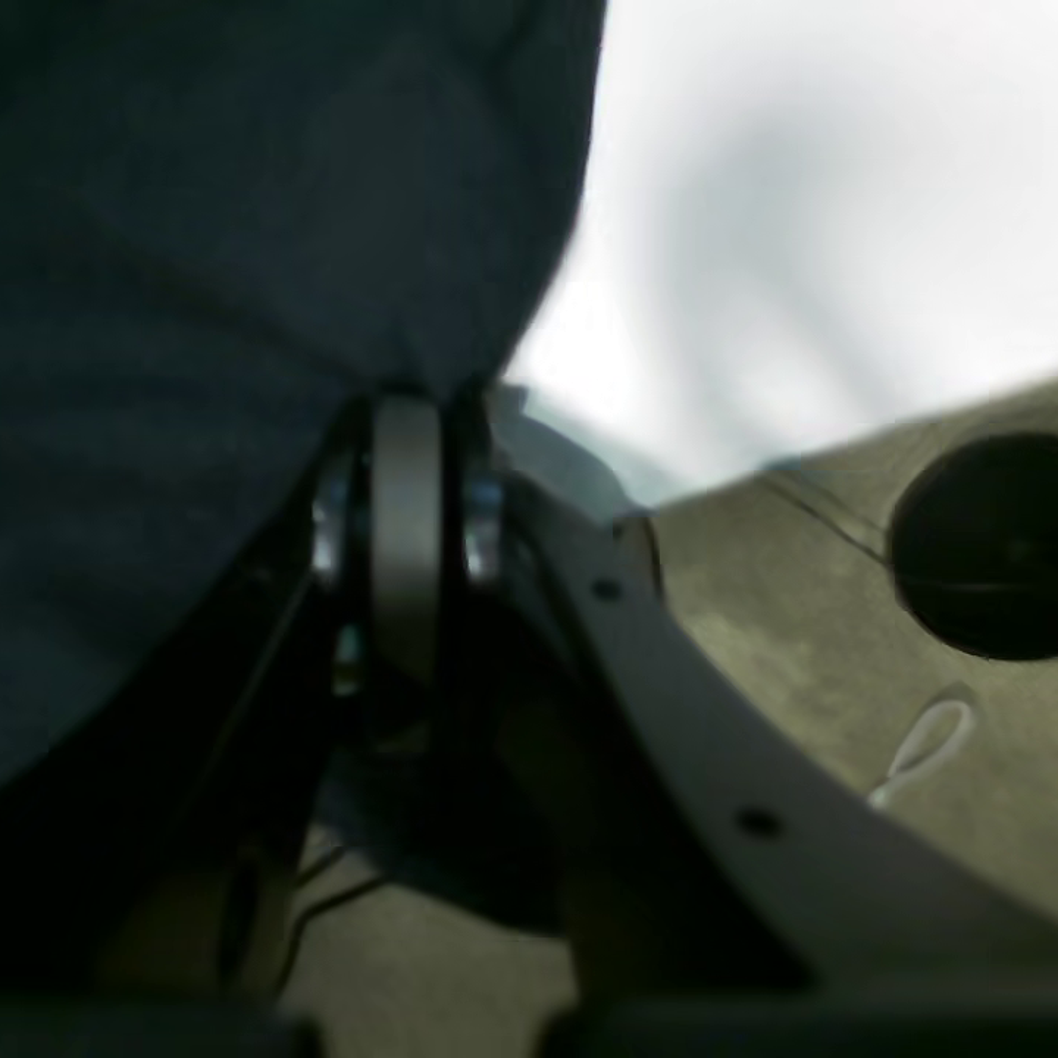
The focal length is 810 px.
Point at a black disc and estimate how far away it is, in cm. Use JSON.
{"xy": [1029, 497], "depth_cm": 71.8}
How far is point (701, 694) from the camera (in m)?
0.067
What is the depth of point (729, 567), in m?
0.837
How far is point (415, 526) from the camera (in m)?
0.093
